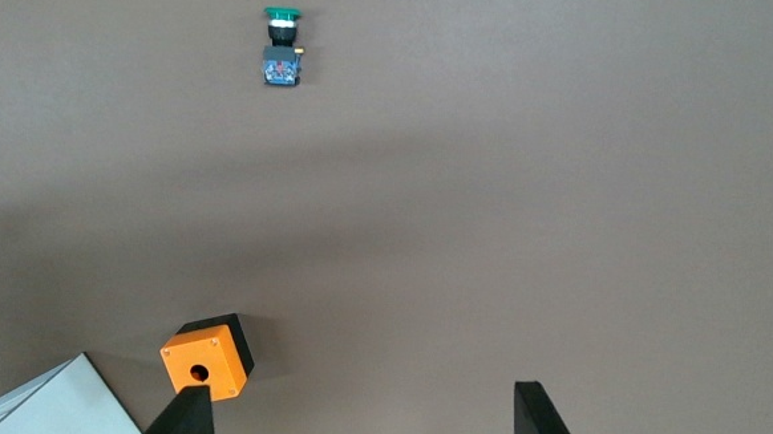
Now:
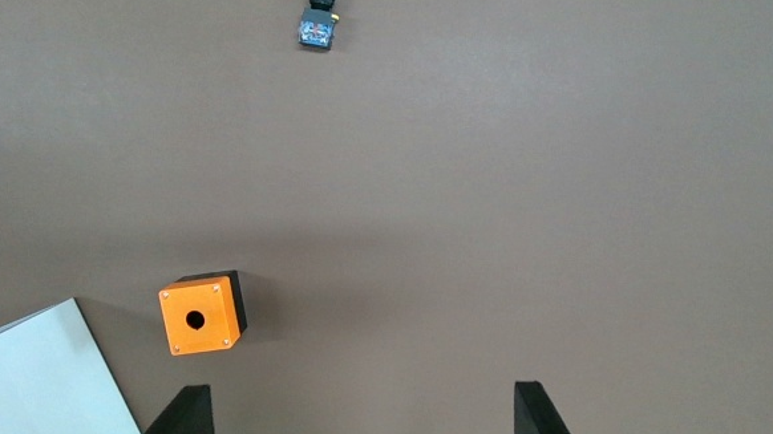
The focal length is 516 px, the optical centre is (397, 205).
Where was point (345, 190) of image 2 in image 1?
[334, 225]
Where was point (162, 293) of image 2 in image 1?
[164, 350]
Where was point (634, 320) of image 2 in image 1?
[645, 326]
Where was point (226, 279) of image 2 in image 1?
[225, 328]
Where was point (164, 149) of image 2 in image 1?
[145, 203]
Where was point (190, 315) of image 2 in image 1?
[194, 368]
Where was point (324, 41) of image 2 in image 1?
[290, 79]
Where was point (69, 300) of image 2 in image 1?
[79, 356]
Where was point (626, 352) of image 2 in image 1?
[638, 357]
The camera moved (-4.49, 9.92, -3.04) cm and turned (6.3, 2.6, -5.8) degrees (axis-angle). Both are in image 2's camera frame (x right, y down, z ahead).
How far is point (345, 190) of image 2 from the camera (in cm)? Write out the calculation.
In image 1: (334, 225)
Lens distortion: small
Corrected for the turn = (334, 225) rotated by (-6.3, -2.6, 5.8) degrees = (305, 275)
Disparity in y = 275 - 190 = 85 px
Pixels from centre = 275 - 205 = 70 px
Depth = (focal length * move down - pixels from centre * move ahead) / disparity = (516 * 9.92 - 70 * (-3.04)) / 85 = (5118.72 - (-212.8)) / 85 = 5331.52 / 85 = 62.7 cm
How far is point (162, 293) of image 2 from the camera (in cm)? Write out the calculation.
In image 1: (164, 350)
Lens distortion: small
Corrected for the turn = (164, 350) rotated by (-6.3, -2.6, 5.8) degrees = (109, 390)
Disparity in y = 390 - 293 = 97 px
Pixels from centre = 390 - 205 = 185 px
Depth = (focal length * move down - pixels from centre * move ahead) / disparity = (516 * 9.92 - 185 * (-3.04)) / 97 = (5118.72 - (-562.4)) / 97 = 5681.12 / 97 = 58.6 cm
